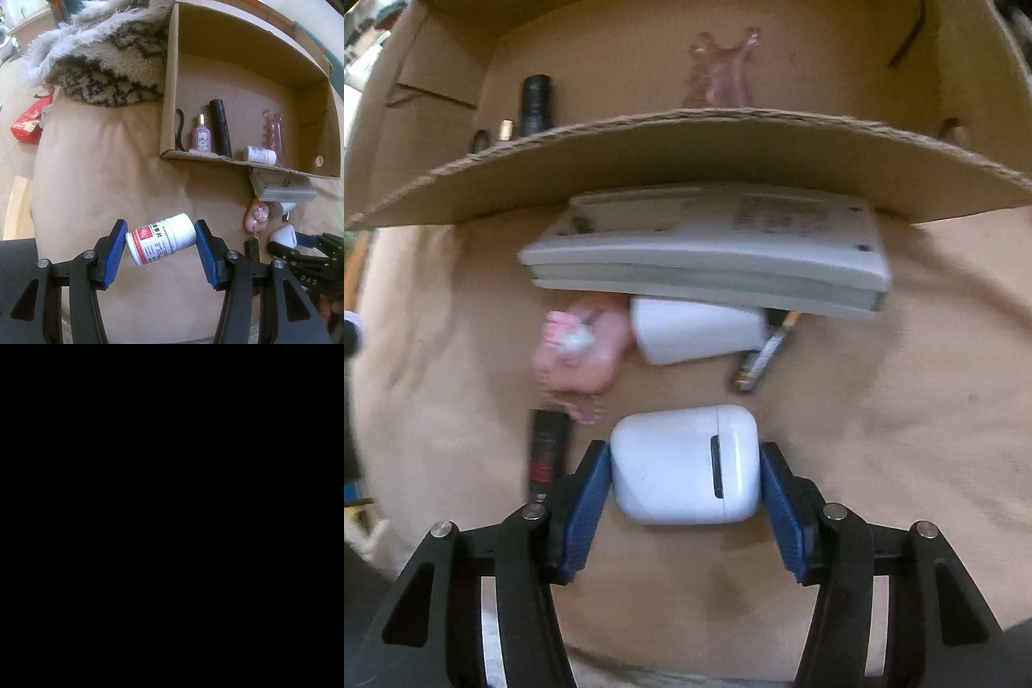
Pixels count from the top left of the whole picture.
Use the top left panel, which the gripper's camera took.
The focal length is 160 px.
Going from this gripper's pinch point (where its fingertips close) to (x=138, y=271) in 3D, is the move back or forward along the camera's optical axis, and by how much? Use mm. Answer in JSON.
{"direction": "forward", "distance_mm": 26}

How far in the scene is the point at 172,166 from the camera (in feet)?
0.648

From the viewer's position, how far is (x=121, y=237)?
0.093 metres

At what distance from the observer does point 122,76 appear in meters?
0.181

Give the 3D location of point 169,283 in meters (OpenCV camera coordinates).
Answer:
(-0.001, 0.127, 0.154)

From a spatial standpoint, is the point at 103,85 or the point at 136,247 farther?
the point at 103,85

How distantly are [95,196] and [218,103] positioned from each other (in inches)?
7.73

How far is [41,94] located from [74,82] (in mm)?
966

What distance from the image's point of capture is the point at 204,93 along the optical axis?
0.709ft

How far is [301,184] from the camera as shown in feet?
0.612

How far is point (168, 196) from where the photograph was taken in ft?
0.609

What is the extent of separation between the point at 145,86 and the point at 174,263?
0.226 metres

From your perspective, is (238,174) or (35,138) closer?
(238,174)

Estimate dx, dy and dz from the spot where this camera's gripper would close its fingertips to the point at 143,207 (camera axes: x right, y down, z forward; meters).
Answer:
(-0.023, -0.002, 0.049)

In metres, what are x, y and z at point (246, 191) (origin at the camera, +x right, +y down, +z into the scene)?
(0.101, 0.025, 0.204)

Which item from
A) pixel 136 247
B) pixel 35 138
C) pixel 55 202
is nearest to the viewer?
pixel 136 247

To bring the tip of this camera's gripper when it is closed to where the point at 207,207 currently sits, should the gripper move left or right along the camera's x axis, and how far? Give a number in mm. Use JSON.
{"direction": "right", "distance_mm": 51}

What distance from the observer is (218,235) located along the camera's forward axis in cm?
18.1

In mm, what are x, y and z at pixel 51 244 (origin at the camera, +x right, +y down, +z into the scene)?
(-147, 87, 145)

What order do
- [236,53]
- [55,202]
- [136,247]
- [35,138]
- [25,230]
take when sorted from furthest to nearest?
[35,138], [25,230], [236,53], [55,202], [136,247]

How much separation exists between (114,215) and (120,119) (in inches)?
5.05

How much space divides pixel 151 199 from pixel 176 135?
0.292 ft

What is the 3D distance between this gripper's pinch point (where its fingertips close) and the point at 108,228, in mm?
74

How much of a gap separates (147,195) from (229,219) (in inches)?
4.11

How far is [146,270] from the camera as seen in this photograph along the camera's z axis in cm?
15.6

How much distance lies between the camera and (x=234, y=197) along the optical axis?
0.199 m
